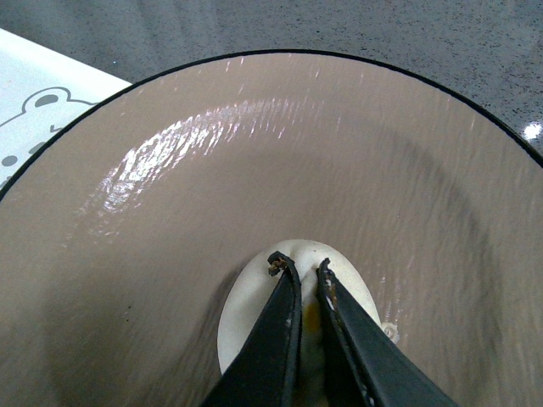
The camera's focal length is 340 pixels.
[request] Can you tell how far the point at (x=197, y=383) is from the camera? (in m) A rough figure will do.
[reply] Looks like 0.12 metres.
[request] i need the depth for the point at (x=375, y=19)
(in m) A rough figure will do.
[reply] The point at (x=375, y=19) sits about 0.30 metres away.
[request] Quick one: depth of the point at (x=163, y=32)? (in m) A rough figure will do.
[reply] I'd estimate 0.32 metres.
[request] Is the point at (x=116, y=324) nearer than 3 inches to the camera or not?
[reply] no
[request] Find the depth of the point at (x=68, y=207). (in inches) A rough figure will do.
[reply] Around 6 inches.
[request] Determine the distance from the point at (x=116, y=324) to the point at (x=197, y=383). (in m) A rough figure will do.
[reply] It comes to 0.04 metres.
